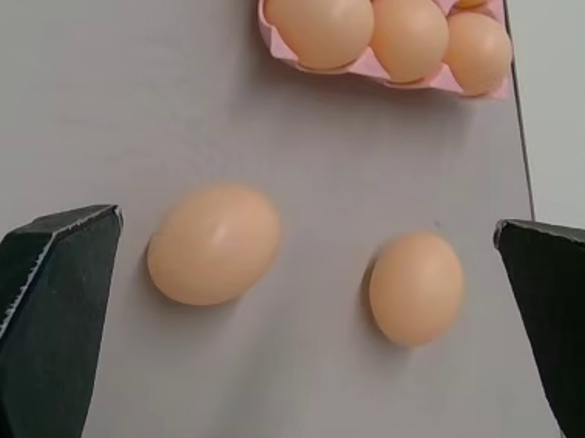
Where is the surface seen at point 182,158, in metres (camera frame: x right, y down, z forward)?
(-0.040, -0.022, 0.220)

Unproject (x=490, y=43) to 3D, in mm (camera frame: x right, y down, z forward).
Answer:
(91, -81, 280)

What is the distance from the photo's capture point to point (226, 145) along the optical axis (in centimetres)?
23.2

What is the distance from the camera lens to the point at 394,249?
0.25m

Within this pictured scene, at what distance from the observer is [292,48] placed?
23.0 cm

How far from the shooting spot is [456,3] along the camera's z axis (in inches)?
11.54

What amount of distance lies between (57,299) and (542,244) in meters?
0.07

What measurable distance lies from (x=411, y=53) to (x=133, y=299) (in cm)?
15.0

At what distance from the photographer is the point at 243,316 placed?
0.22 m

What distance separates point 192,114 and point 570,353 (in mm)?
172

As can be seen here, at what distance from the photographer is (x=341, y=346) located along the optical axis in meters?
0.24

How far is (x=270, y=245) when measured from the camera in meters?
0.20

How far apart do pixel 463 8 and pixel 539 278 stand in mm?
239

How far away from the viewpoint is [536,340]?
9.3cm

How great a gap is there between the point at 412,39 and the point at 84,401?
21.3 cm

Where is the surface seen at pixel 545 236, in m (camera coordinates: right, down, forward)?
(0.036, 0.002, 0.087)

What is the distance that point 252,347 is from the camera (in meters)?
0.22
